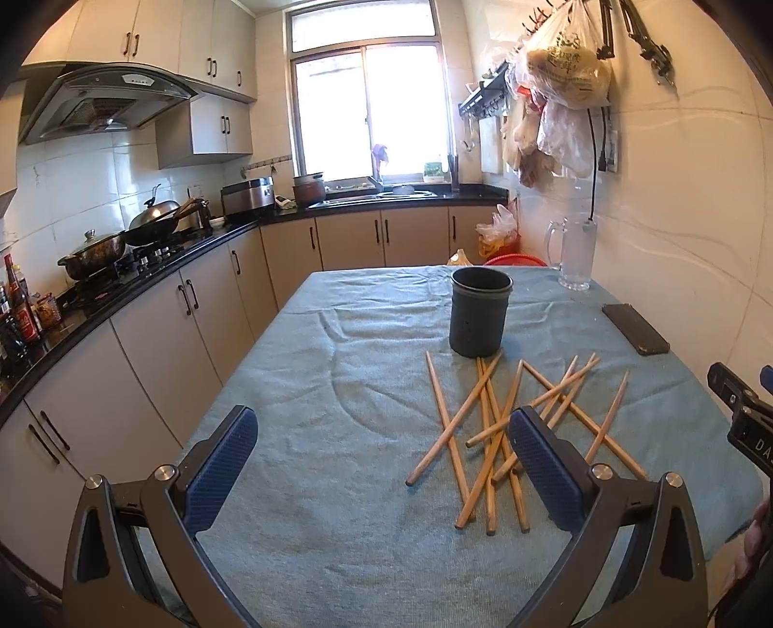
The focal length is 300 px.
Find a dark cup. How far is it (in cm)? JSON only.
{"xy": [479, 312], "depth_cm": 34.5}
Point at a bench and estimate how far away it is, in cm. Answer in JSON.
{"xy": [308, 483], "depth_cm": 22.9}
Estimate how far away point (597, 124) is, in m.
0.520
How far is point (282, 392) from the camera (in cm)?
34.2
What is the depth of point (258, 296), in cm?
158.2
